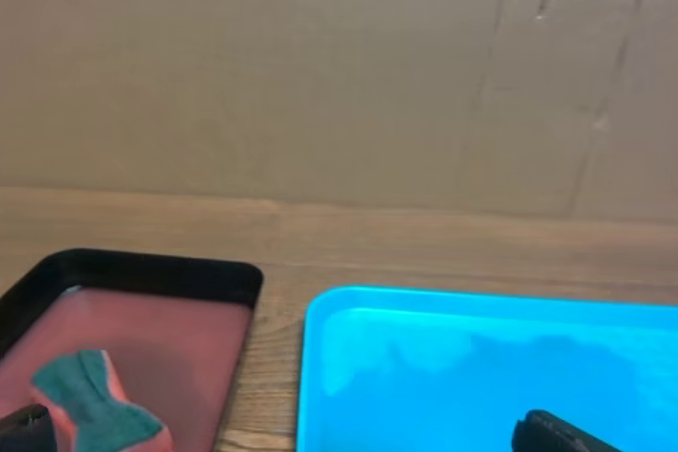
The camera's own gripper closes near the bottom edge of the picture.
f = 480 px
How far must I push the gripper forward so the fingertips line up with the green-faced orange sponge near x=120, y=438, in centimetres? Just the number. 11.6
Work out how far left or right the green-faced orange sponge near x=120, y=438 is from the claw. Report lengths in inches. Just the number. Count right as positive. -3.5
